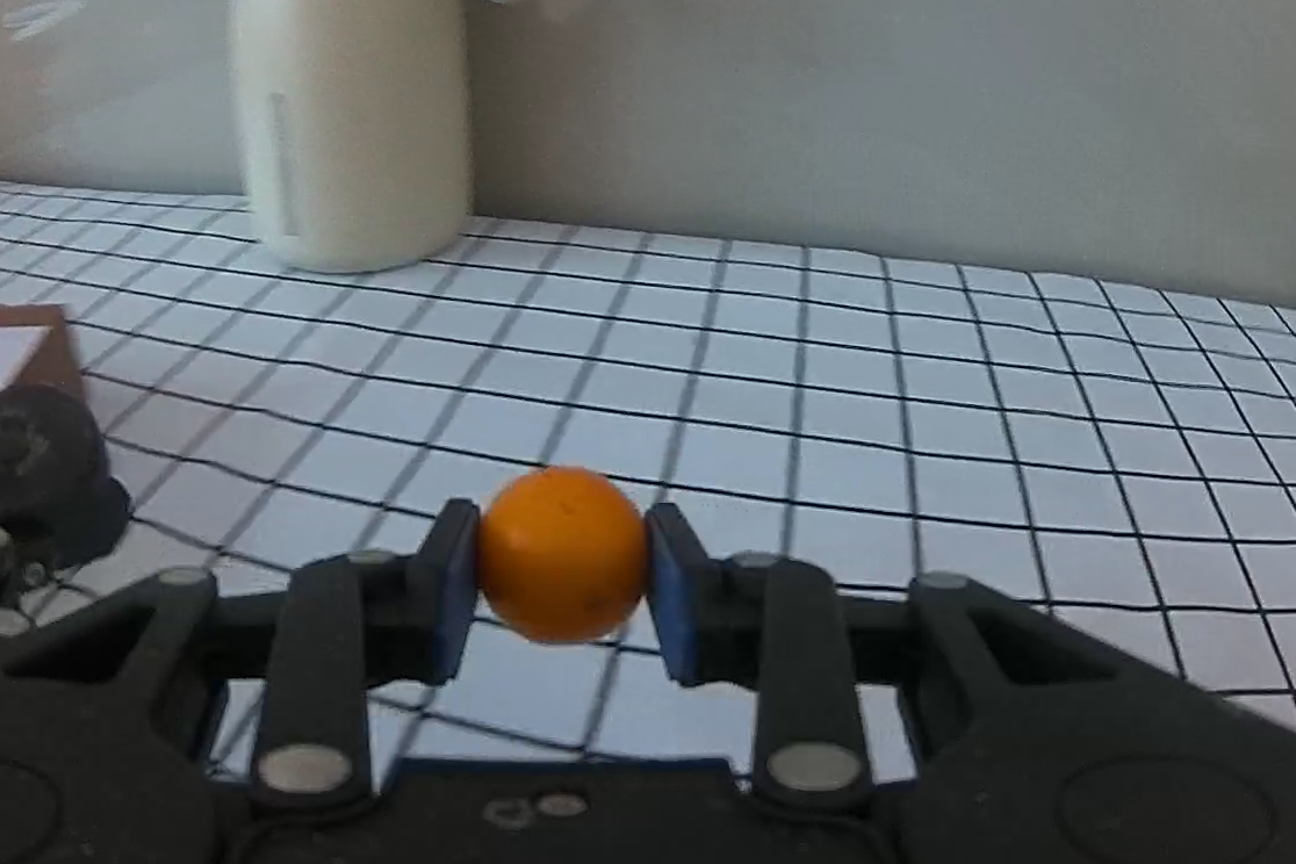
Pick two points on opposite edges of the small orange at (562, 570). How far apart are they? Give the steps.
Actual size ≈ 2.9 cm
Edge pixels: (562, 467), (562, 642)
Apparent size = 642 - 467 = 175 px
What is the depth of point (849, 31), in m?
0.453
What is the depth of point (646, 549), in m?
0.131
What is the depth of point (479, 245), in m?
0.507
